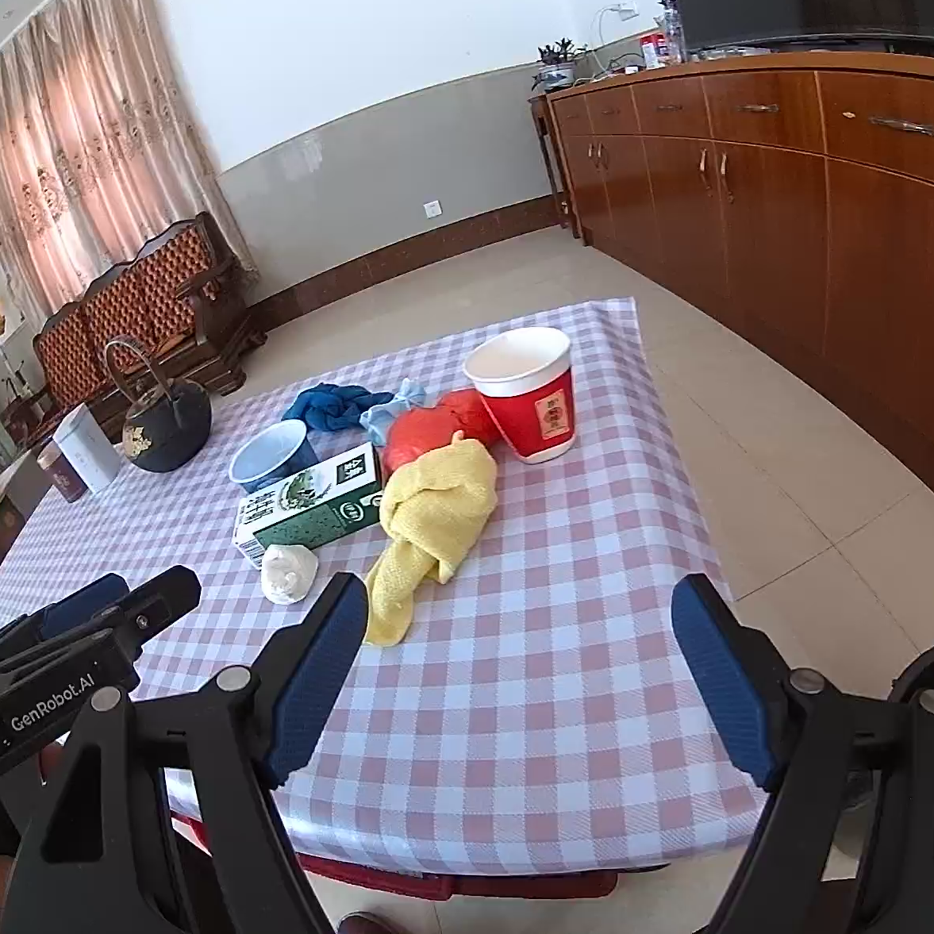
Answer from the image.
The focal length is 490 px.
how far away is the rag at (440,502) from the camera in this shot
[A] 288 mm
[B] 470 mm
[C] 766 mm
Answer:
A
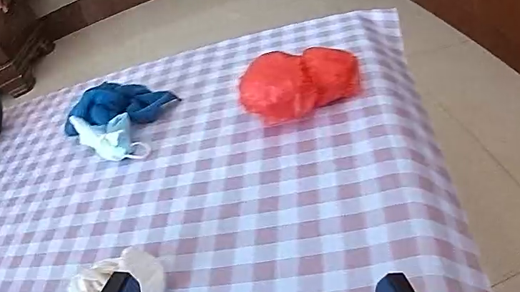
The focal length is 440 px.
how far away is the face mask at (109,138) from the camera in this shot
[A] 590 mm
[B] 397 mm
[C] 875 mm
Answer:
B
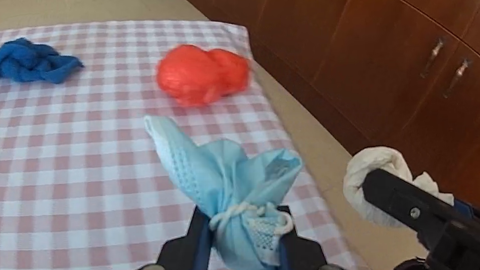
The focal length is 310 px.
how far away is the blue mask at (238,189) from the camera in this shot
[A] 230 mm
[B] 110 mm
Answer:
B
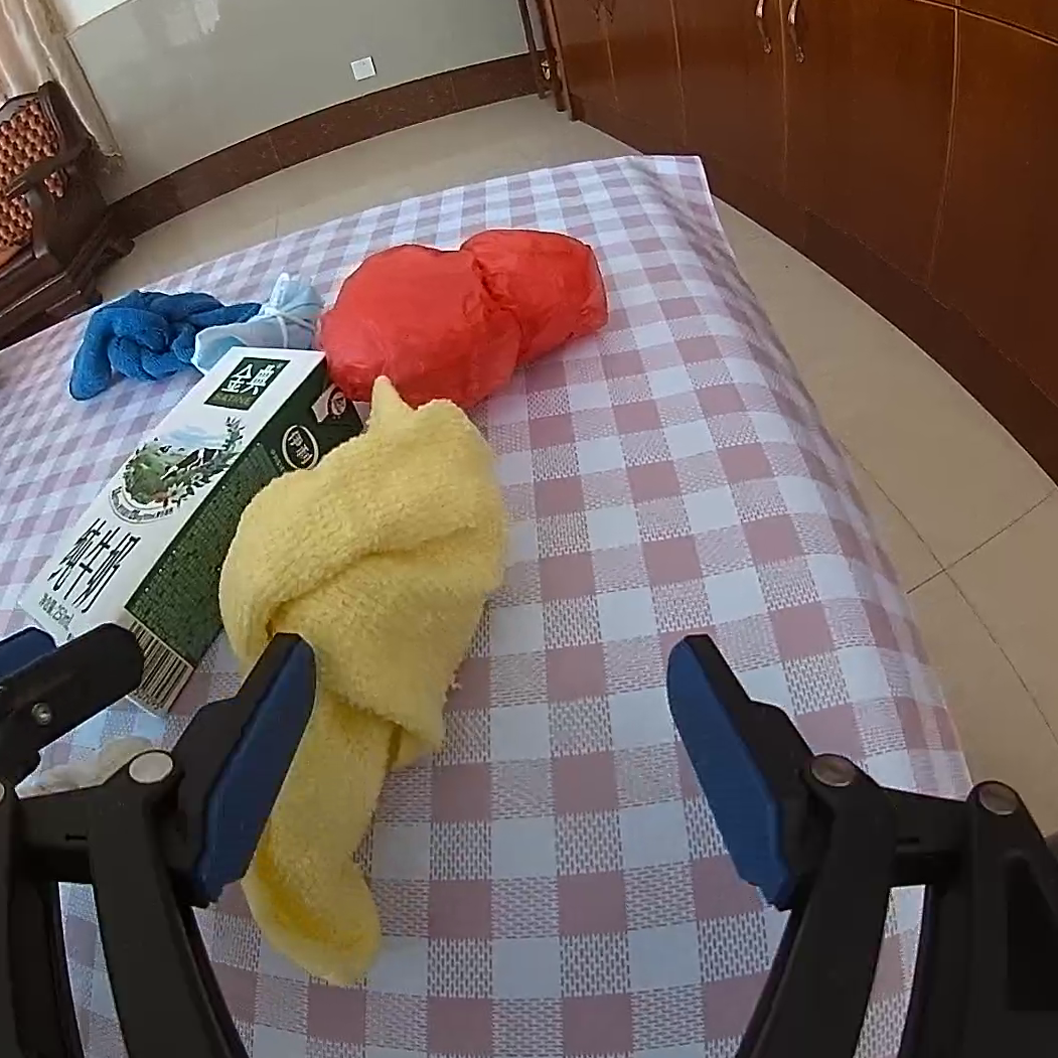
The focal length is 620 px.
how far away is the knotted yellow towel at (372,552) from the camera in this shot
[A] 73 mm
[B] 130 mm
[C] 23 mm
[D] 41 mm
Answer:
B
